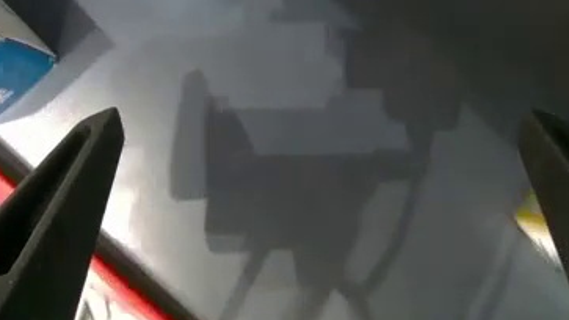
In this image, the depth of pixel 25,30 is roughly 6.6 inches.
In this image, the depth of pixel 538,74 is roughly 8.3 inches.
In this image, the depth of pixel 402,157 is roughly 8.1 inches.
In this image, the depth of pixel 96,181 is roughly 4.2 inches.
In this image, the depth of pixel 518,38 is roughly 8.3 inches.
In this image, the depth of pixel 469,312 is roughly 8.4 inches.
